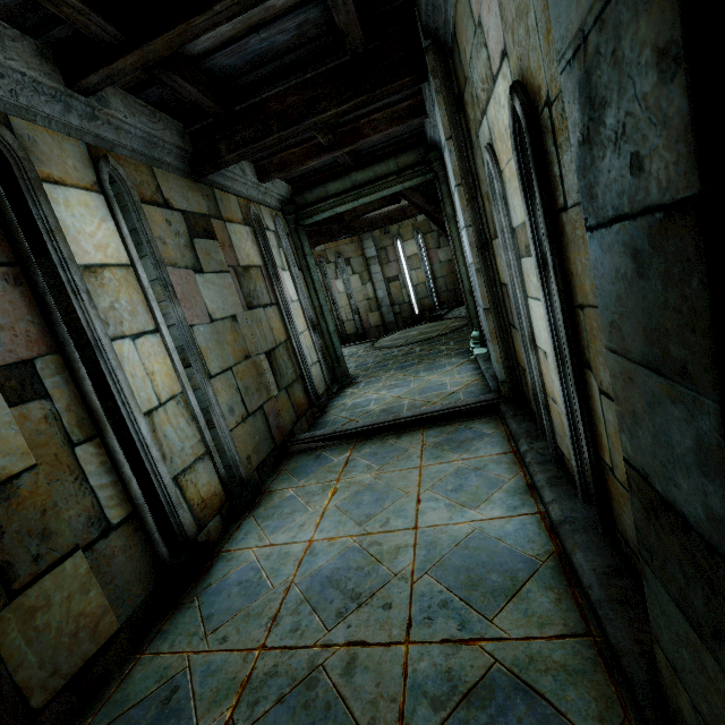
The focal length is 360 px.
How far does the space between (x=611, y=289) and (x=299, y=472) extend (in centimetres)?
414

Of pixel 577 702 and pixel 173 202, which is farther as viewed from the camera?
pixel 173 202

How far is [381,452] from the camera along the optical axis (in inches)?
173

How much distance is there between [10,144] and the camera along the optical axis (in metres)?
2.52

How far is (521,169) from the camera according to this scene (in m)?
2.03

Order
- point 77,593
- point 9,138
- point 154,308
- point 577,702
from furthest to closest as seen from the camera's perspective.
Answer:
point 154,308, point 9,138, point 77,593, point 577,702

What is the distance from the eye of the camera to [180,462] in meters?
3.34

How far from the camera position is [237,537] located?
3529 mm

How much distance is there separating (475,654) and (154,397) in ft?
9.95

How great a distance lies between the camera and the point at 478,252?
157 inches

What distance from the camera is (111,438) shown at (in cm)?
271

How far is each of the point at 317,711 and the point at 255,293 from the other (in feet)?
15.6

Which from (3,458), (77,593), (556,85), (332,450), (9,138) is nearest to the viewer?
(556,85)

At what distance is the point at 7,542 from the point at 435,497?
292 centimetres

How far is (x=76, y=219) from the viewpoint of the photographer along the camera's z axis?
2.91 meters

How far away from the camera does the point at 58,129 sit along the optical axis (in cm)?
294

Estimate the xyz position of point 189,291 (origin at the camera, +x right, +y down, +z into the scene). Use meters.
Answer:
(-1.92, -0.79, 4.02)

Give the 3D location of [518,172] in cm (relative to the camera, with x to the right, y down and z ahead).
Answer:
(88, -107, 205)

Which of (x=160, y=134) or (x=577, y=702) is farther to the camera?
(x=160, y=134)

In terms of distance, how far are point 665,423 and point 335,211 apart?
24.9ft

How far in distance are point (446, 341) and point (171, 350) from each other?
728 cm

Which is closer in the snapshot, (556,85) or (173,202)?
(556,85)

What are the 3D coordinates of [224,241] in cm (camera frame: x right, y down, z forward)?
(-188, -165, 496)
